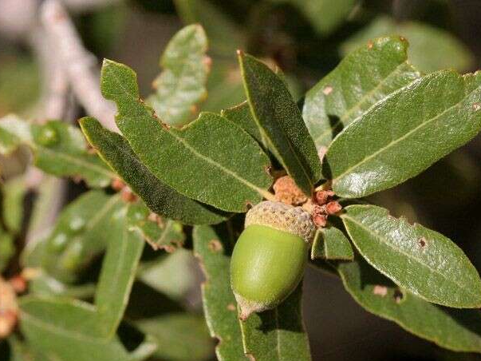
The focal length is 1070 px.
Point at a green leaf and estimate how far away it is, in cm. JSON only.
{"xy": [414, 128], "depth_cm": 14.9}
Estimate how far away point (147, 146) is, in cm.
14.7
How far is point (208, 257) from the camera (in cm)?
16.3
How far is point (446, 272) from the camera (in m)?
0.147
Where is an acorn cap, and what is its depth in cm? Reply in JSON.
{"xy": [282, 219], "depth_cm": 14.8}
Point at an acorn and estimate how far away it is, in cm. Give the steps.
Pixel: (270, 255)
Opposite edges: (243, 319), (289, 205)
Apparent size = √((289 − 243)² + (319 − 205)²) = 123 px
True size ≈ 1.7 cm
Distance = focal length × true size ÷ apparent size = 1070 × 1.7 ÷ 123 = 14.8 cm
